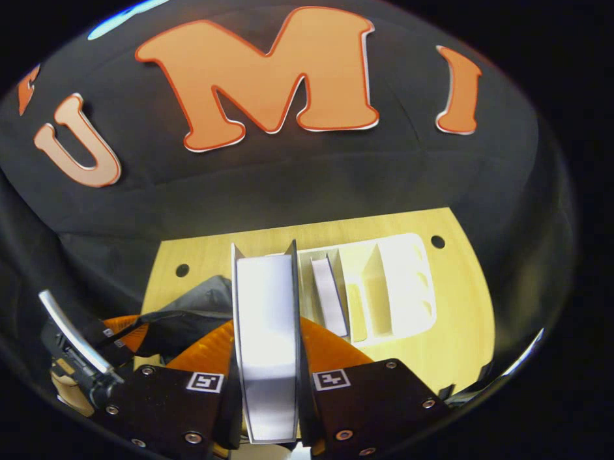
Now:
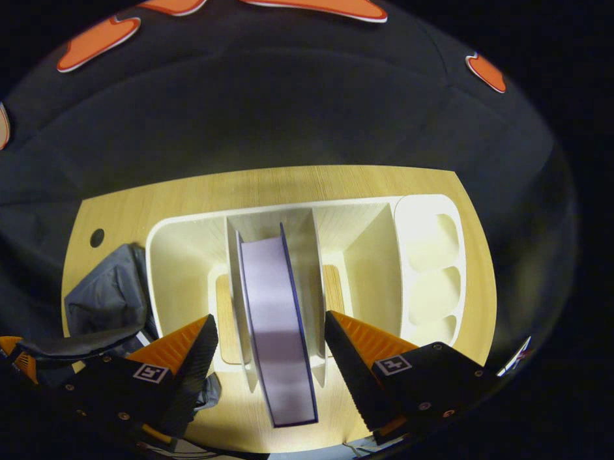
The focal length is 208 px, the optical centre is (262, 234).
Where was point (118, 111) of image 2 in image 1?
[220, 188]
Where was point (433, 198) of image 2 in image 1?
[404, 236]
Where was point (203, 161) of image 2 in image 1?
[268, 220]
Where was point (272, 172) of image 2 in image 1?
[314, 226]
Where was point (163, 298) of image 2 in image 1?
hidden
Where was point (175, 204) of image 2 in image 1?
[248, 249]
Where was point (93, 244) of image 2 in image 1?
[179, 274]
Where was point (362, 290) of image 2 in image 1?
[374, 298]
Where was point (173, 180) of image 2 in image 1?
[244, 232]
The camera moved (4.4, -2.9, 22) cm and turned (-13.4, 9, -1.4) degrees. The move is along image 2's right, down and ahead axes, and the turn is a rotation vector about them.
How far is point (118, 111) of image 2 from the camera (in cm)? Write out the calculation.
In image 1: (220, 188)
Lens distortion: too large to triangulate
Depth by eye ≈ 19.1 cm
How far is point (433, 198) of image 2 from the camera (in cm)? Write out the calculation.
In image 1: (404, 236)
Lens distortion: too large to triangulate
Depth by eye ≈ 16.6 cm
